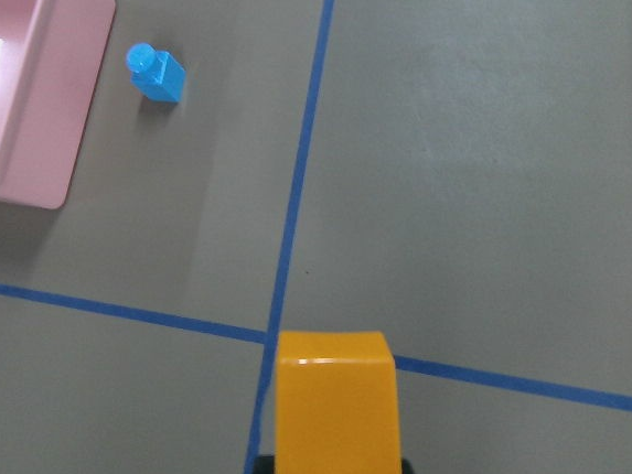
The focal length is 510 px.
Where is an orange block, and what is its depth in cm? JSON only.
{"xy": [336, 379], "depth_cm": 13.9}
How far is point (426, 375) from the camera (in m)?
0.380
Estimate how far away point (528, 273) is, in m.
0.380
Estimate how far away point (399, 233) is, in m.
0.407
